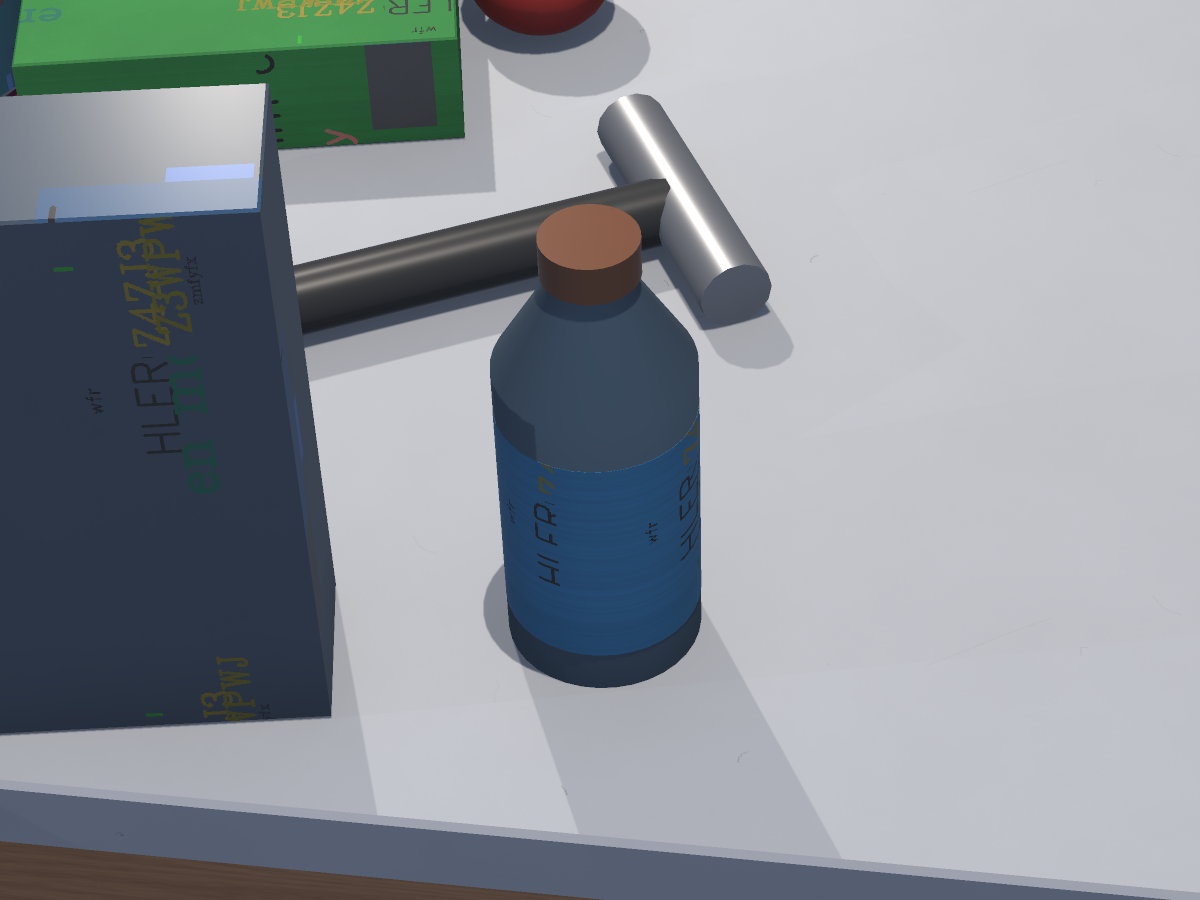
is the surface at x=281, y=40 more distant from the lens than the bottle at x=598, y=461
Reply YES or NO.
YES
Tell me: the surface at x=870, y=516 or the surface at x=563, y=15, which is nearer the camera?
the surface at x=870, y=516
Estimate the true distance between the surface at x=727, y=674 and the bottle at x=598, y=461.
That's roughly 10.5 cm.
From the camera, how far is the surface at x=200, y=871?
About 170.6 cm from the camera.
